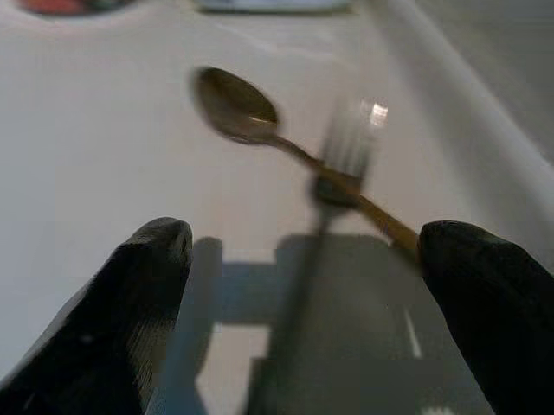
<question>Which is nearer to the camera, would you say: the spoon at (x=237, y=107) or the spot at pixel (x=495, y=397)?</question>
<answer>The spot at pixel (x=495, y=397).</answer>
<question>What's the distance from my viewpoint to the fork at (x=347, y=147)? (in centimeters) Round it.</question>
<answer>17 cm.</answer>
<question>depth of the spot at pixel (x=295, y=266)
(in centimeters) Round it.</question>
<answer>12 cm.</answer>
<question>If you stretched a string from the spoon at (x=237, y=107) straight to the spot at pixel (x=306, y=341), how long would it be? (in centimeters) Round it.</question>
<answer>12 cm.</answer>
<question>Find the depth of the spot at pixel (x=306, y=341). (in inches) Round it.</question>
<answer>4 in.</answer>
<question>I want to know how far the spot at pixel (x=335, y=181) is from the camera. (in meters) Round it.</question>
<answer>0.15 m.</answer>
